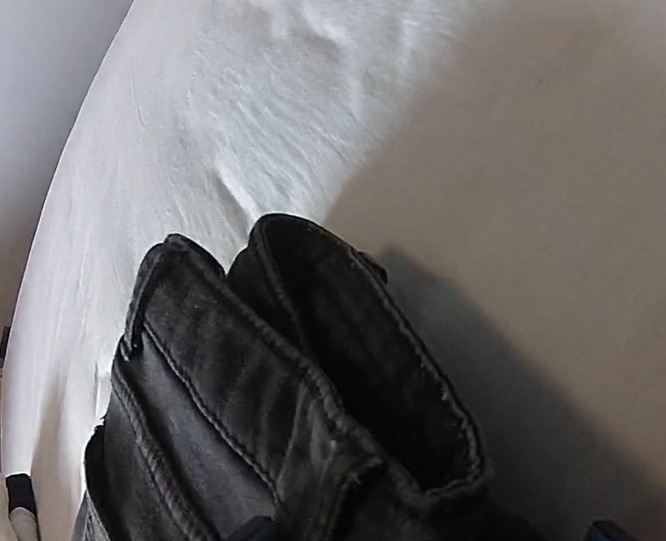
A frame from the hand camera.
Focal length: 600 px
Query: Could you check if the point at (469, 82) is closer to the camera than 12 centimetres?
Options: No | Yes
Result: No
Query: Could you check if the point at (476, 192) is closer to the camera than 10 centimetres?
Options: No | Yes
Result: No
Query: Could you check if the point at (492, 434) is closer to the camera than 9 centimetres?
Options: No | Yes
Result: No
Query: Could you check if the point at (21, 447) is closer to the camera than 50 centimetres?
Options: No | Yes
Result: No
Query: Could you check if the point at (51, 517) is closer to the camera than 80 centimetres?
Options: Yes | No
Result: Yes
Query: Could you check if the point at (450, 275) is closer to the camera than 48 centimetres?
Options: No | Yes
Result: Yes
